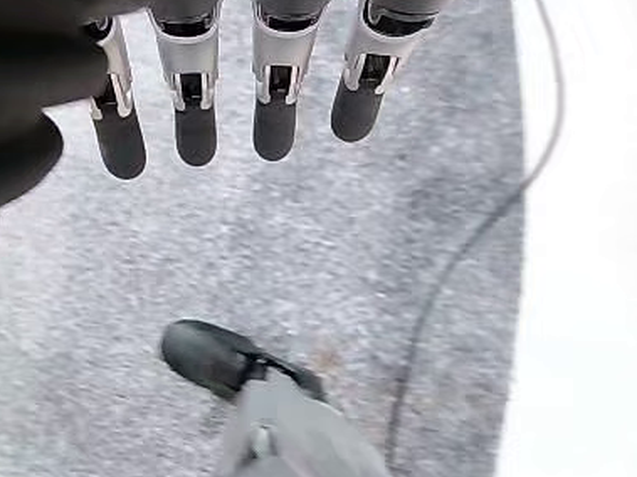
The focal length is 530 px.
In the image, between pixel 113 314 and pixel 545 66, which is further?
pixel 545 66

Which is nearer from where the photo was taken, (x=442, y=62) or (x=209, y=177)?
(x=209, y=177)

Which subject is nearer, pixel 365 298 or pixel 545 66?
pixel 365 298

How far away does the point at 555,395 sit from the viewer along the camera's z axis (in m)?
0.674

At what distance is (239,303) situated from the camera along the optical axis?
2.069ft

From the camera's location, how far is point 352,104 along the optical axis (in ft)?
0.642

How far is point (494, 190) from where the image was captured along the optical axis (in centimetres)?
72.3

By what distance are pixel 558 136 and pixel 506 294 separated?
0.739 feet

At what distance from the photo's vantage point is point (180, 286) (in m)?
0.624

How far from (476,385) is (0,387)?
0.563 meters

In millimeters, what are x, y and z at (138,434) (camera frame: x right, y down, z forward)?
(-205, 228, 574)

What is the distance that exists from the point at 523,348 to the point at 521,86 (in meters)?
0.342

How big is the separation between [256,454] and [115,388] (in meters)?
0.355

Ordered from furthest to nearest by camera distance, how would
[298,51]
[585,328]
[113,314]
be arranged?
[585,328], [113,314], [298,51]

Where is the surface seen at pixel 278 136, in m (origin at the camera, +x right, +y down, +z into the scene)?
(-0.015, -0.036, 0.192)

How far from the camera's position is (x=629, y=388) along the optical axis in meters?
0.693

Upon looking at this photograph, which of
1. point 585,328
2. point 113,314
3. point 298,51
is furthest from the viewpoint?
point 585,328

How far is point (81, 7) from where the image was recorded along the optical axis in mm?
66

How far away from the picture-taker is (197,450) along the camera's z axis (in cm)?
58.6

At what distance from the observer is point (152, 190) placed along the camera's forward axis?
2.122ft

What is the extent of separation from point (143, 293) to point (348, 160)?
1.014ft

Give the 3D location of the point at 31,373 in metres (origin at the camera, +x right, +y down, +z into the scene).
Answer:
(-0.337, 0.160, 0.570)

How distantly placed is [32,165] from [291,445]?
273 millimetres
